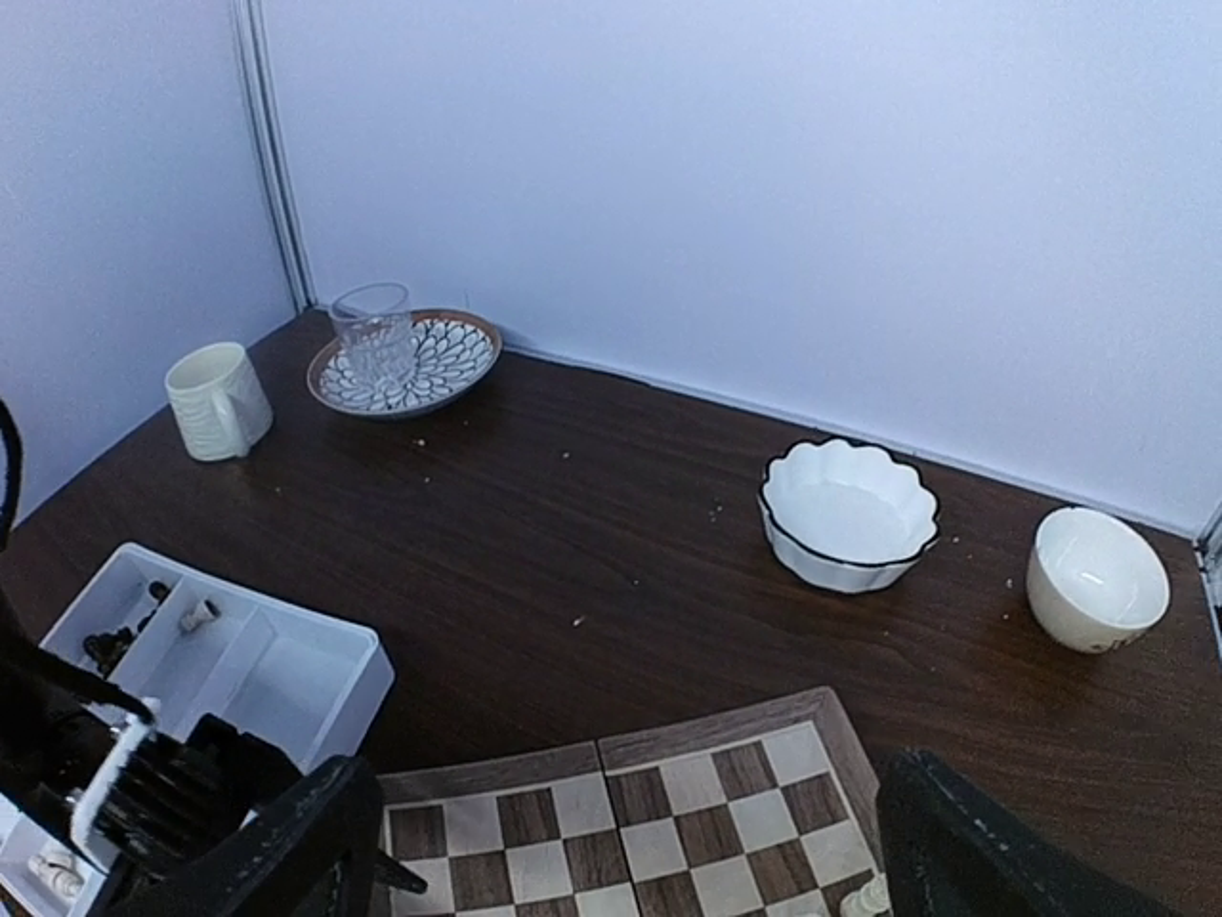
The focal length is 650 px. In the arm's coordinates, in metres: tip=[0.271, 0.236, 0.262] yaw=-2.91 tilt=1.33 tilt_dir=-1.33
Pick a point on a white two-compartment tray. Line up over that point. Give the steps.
White two-compartment tray: pixel (298, 677)
Spot straight below the gripper: below the image
Gap right in the image ≈ -0.225 m
Gap up in the image ≈ 0.171 m
Image right, in the arm's axes = (cos(yaw), sin(yaw)) = (cos(-2.91), sin(-2.91)) = (-0.973, -0.230)
Image up, in the arm's axes = (-sin(yaw), cos(yaw)) = (0.230, -0.973)
Move = gap right × image right + gap up × image up = -0.225 × (-0.973, -0.230) + 0.171 × (0.230, -0.973) = (0.258, -0.115) m
Target = tip + move = (0.271, 0.236) + (0.258, -0.115) = (0.529, 0.121) m
Distance to move = √(0.258² + (-0.115)²) = 0.282 m
Lined up before moving (within 0.02 m)? 0.282 ≥ 0.02, so no
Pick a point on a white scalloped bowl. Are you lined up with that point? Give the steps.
White scalloped bowl: pixel (850, 514)
Spot straight below the gripper: below the image
Gap right in the image ≈ 0.174 m
Gap up in the image ≈ 0.323 m
Image right, in the arm's axes = (cos(yaw), sin(yaw)) = (cos(-2.91), sin(-2.91)) = (-0.973, -0.230)
Image up, in the arm's axes = (-sin(yaw), cos(yaw)) = (0.230, -0.973)
Move = gap right × image right + gap up × image up = 0.174 × (-0.973, -0.230) + 0.323 × (0.230, -0.973) = (-0.095, -0.354) m
Target = tip + move = (0.271, 0.236) + (-0.095, -0.354) = (0.176, -0.118) m
Distance to move = √((-0.095)² + (-0.354)²) = 0.367 m
Lined up (within 0.02 m)? 0.367 ≥ 0.02, so no
